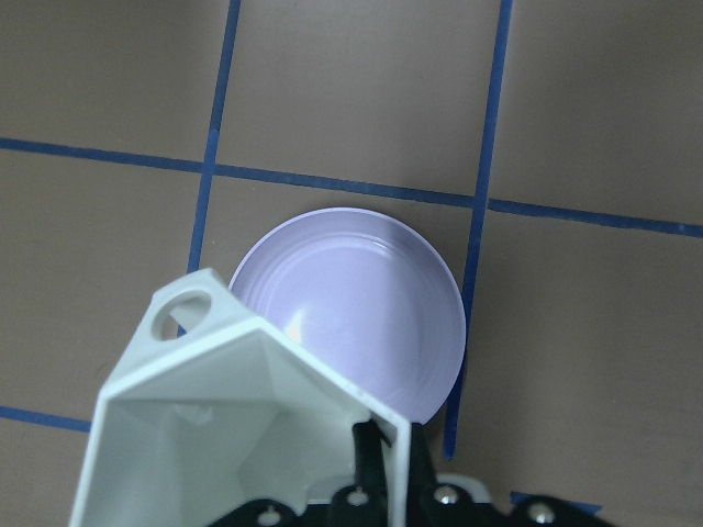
Say whether the point at [535, 108] sits closer to the lens than the point at [322, 408] does.
(1) Yes (2) No
=> (2) No
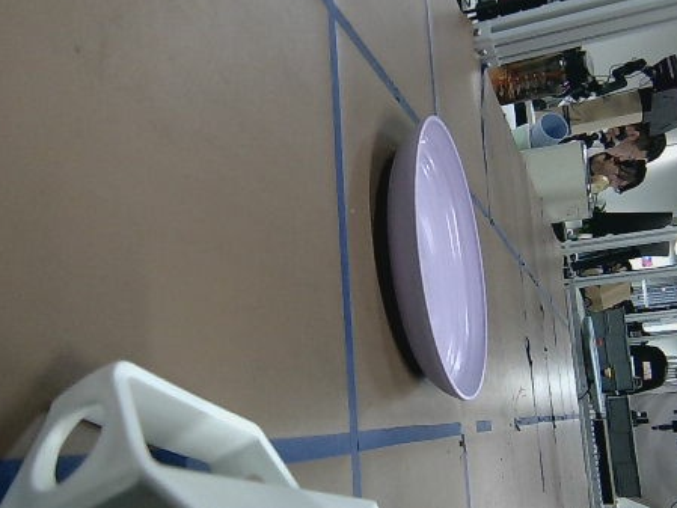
Say whether the point at [460, 208] sits closer to the lens than the point at [425, 428] does.
(1) No (2) Yes
=> (1) No
